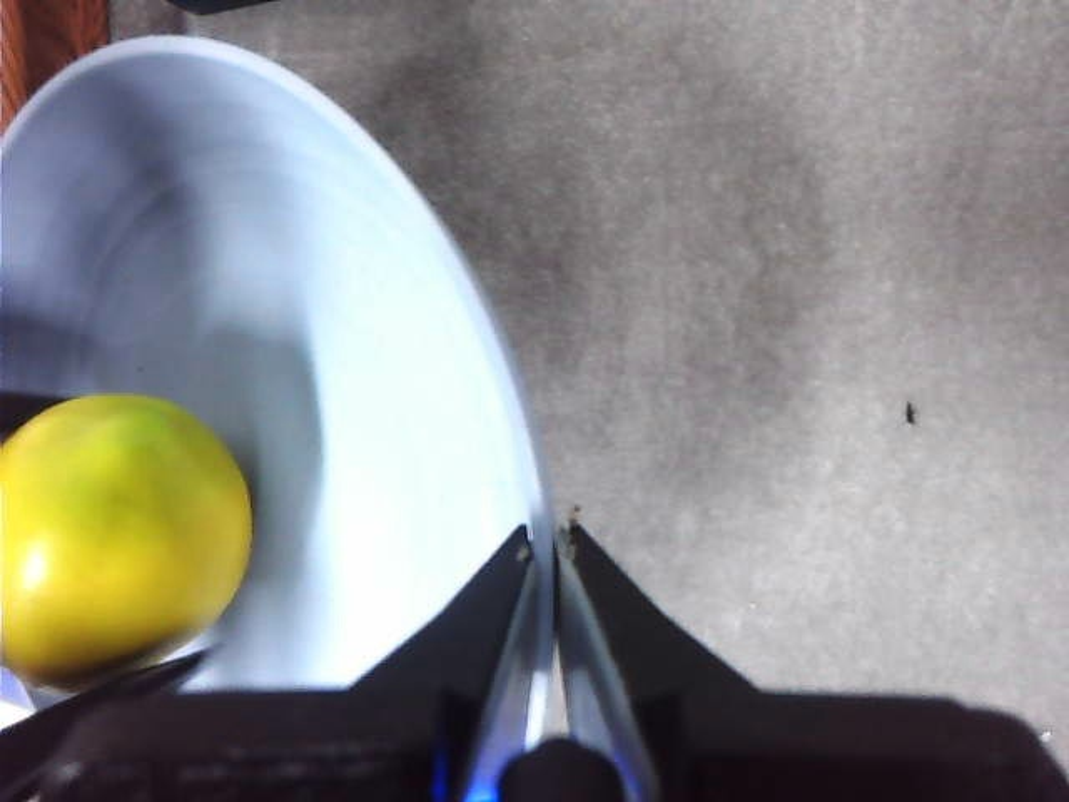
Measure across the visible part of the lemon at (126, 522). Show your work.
Real span: about 6.1 cm
Edge pixels: (126, 395), (126, 670)
Span in pixels = 670 - 395 = 275 px
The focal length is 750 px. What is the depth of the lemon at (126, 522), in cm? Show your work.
Depth = focal length * real span / span in pixels = 750 * 6.1 / 275 = 16.6 cm
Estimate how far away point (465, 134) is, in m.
0.248
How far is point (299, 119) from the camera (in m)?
0.151
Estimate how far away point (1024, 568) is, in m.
0.187
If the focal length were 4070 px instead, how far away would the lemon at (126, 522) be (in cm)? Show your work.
Depth = focal length * real span / span in pixels = 4070 * 6.1 / 275 = 90.3 cm
